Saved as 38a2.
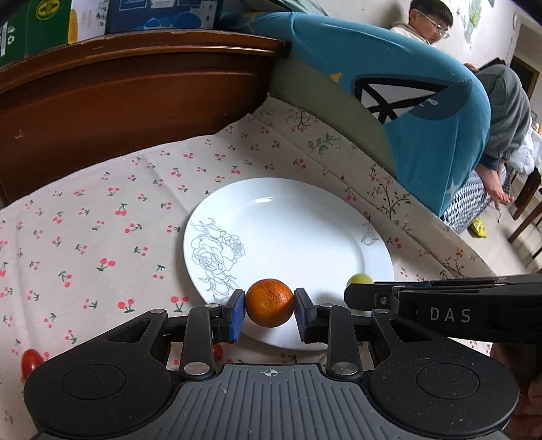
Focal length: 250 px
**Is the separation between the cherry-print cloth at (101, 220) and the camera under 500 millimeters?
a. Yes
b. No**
a

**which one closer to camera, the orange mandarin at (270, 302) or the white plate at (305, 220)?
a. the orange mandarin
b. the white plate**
a

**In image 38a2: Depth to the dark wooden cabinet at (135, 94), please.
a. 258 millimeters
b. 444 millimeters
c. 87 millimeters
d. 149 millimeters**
a

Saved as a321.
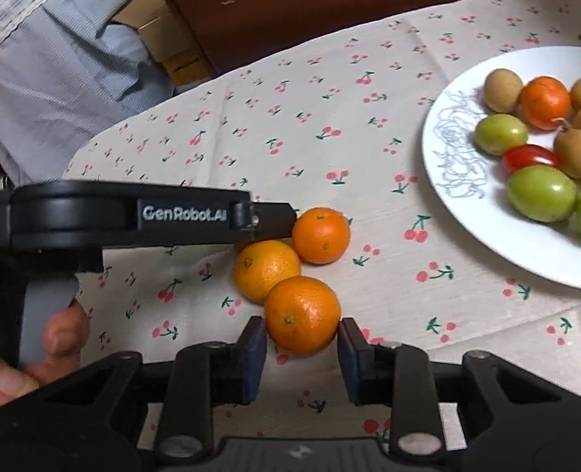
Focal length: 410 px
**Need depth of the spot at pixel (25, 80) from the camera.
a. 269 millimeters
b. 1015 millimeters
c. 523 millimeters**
c

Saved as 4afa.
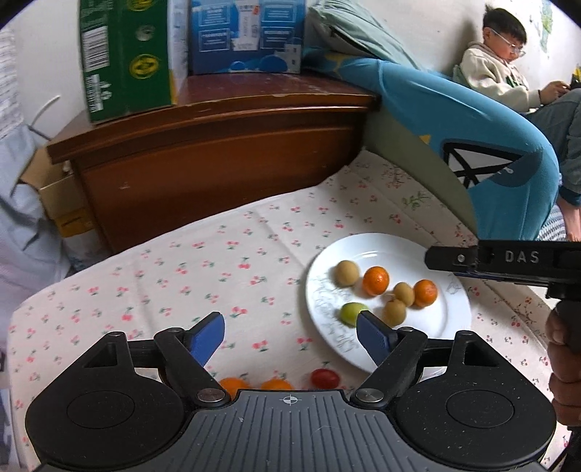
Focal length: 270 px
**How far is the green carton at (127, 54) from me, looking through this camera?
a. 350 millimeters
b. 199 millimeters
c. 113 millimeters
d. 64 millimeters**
b

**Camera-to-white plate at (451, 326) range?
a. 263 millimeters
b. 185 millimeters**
a

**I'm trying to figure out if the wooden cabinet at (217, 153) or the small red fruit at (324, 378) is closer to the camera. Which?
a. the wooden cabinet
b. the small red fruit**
b

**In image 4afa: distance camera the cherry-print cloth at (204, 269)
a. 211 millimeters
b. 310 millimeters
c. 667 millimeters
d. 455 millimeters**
b

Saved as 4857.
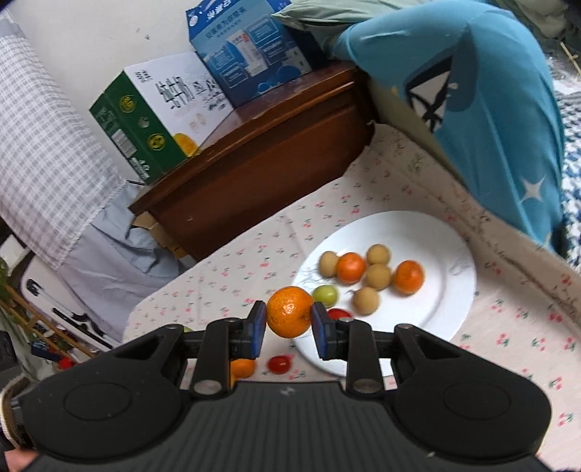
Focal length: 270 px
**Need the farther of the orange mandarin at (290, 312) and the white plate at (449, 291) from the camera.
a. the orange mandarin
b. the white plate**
b

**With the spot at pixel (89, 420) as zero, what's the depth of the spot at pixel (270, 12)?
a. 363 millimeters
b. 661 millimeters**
a

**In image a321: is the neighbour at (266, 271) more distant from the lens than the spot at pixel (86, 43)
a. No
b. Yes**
a

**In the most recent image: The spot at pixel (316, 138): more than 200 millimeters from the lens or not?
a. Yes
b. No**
a

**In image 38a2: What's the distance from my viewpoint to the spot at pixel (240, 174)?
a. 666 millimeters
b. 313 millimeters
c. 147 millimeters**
b

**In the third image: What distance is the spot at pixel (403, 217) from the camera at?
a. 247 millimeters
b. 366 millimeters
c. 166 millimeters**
b

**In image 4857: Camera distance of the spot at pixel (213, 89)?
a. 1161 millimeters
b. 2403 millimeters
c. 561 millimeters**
c

